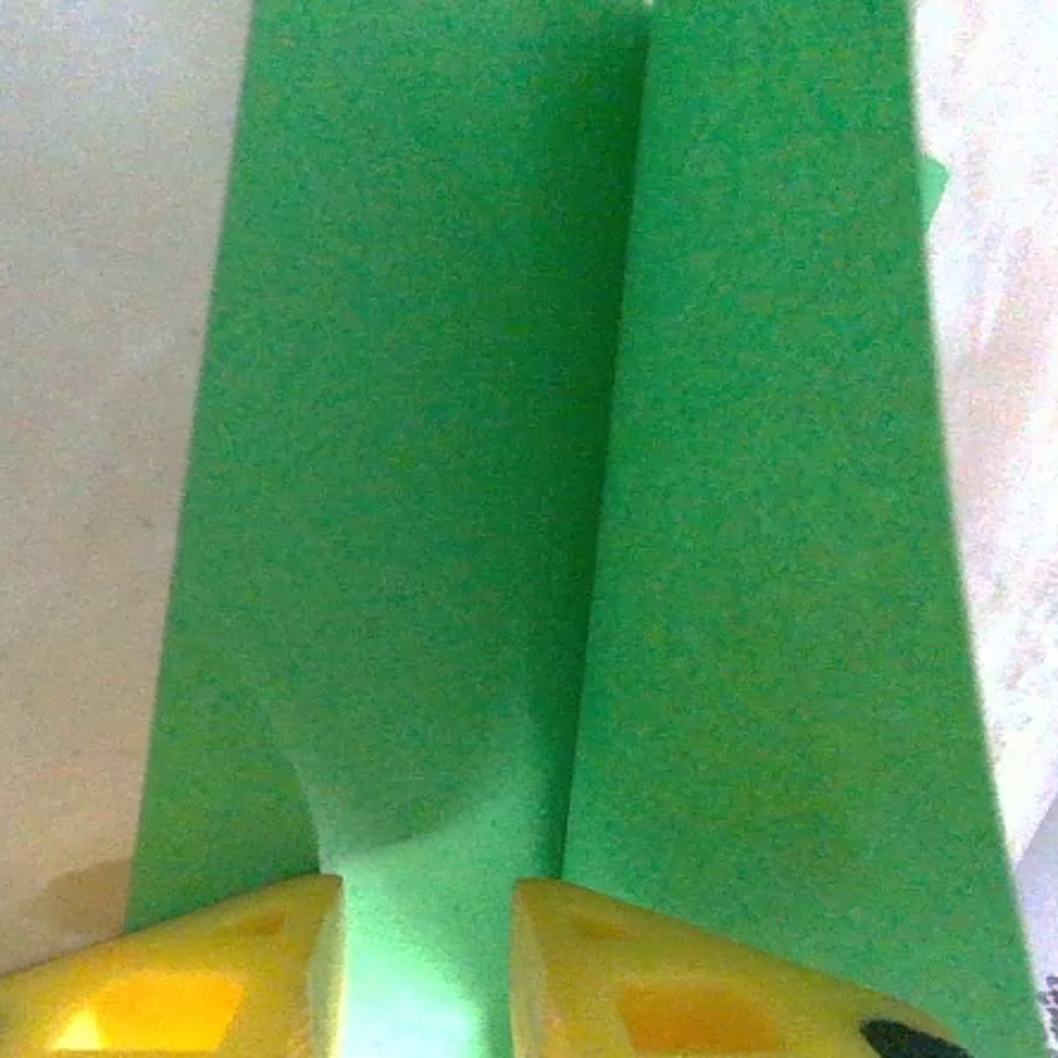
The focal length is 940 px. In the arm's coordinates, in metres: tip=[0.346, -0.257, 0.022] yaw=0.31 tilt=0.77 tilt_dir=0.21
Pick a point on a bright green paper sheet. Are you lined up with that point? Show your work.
Bright green paper sheet: pixel (377, 642)
Going straight down, the gripper lands at: (400, 900)
Gap right in the picture ≈ 0.000 m
Gap up in the picture ≈ 0.032 m
Picture right, in the arm's axes = (cos(yaw), sin(yaw)) = (cos(0.31), sin(0.31)) = (0.952, 0.305)
Picture up, in the arm's axes = (-sin(yaw), cos(yaw)) = (-0.305, 0.952)
Move = gap right * picture right + gap up * picture up = 0.000 * (0.952, 0.305) + 0.032 * (-0.305, 0.952) = (-0.010, 0.030) m
New position = tip + move = (0.346, -0.257) + (-0.010, 0.030) = (0.336, -0.227) m
Length of the move = sqrt((-0.010)^2 + 0.030^2) = 0.032 m
Lined up (within 0.02 m)? 0.032 >= 0.02, so no
